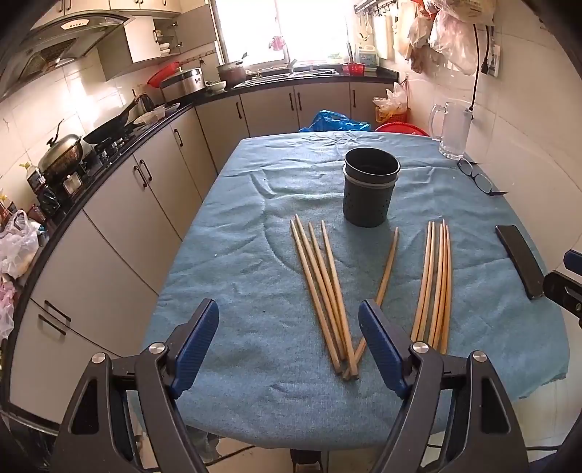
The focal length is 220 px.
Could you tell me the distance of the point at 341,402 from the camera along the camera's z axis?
0.580 feet

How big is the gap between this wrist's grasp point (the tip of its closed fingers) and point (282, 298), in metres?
0.147

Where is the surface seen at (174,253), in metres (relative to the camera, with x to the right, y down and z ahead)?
(-0.670, 0.065, 1.187)

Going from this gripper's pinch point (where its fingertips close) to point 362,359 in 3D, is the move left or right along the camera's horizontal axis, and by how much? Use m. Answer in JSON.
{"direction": "right", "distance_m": 0.079}

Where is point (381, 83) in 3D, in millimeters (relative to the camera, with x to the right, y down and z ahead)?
(606, -1046, 1099)

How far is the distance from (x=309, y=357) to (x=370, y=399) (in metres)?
0.082

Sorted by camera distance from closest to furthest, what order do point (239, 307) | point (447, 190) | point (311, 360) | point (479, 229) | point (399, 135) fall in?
point (311, 360) < point (239, 307) < point (479, 229) < point (447, 190) < point (399, 135)

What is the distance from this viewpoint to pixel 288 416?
0.173 meters

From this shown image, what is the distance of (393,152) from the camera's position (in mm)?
491

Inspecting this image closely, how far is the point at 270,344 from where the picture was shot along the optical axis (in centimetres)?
23.3

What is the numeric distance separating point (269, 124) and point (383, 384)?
1590 millimetres

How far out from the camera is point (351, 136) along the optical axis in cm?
57.2

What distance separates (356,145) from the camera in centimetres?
52.9

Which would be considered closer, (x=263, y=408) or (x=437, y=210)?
(x=263, y=408)

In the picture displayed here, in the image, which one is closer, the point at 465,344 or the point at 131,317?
the point at 465,344

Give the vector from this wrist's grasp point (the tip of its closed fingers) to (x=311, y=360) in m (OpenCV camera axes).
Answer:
(0.024, 0.091, 0.084)

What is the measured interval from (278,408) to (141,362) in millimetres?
175

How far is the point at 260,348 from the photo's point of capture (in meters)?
0.231

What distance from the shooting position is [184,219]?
130.0 cm

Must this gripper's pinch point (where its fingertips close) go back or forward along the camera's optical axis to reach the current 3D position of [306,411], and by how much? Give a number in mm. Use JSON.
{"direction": "forward", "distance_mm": 44}

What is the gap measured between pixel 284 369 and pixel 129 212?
976mm

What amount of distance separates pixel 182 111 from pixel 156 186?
581 millimetres

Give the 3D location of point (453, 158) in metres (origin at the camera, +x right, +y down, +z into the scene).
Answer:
(0.449, -0.229, 0.458)

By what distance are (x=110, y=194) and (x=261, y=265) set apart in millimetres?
832

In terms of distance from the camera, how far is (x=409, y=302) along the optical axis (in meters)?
0.243

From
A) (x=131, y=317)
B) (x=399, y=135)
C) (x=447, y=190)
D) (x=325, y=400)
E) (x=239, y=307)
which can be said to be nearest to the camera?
(x=325, y=400)

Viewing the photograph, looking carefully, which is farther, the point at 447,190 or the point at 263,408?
the point at 447,190
